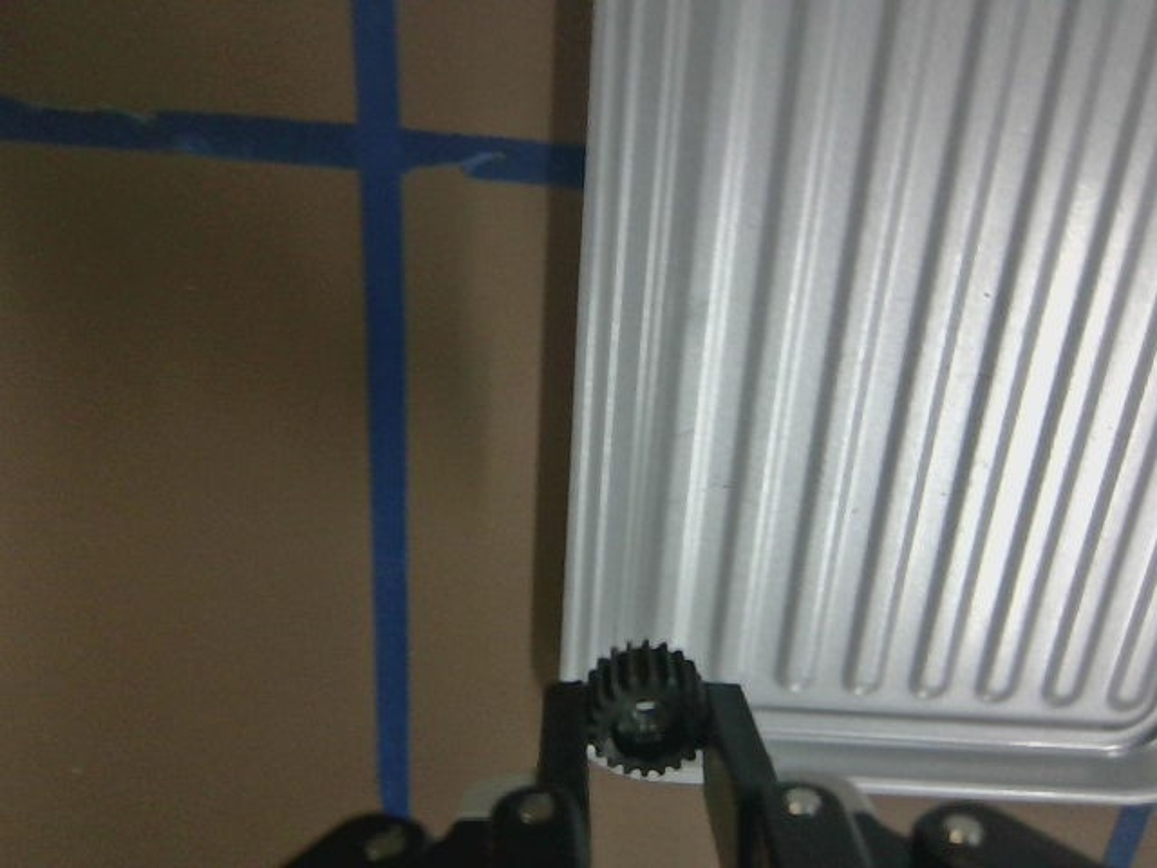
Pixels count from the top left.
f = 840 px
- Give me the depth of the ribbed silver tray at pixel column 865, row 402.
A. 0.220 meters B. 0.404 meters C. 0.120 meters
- A
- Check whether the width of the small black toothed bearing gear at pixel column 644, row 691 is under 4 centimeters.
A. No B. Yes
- B
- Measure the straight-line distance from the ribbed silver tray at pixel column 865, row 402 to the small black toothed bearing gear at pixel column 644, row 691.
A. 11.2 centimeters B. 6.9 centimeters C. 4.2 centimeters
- A
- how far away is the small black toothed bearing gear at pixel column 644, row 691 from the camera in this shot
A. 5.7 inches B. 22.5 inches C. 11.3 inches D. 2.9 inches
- A
